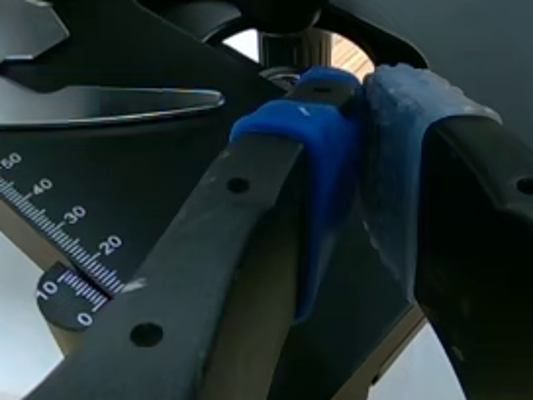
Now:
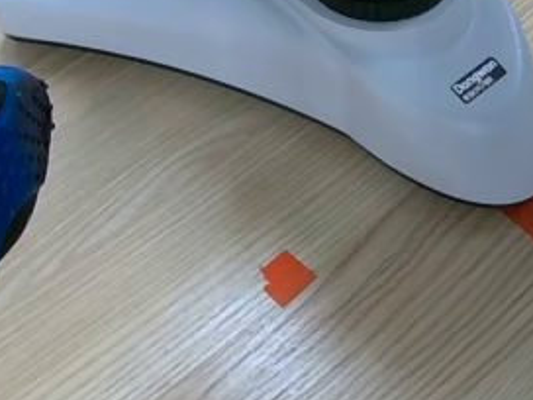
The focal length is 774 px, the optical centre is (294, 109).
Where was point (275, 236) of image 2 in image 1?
out of view
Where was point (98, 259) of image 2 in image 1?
out of view
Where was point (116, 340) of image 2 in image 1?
out of view
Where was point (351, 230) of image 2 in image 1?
out of view
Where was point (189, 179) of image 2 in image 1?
out of view
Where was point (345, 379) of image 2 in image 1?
out of view
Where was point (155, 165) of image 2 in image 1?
out of view
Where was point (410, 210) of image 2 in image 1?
out of view
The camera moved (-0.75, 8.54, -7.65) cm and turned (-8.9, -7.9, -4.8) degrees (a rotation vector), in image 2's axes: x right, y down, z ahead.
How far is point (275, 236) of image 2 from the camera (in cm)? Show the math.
Same point in image 1: out of view, so can't triangulate
Estimated depth ≈ 33.9 cm
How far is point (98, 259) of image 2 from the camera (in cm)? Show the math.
Same point in image 1: out of view, so can't triangulate
Estimated depth ≈ 33.8 cm
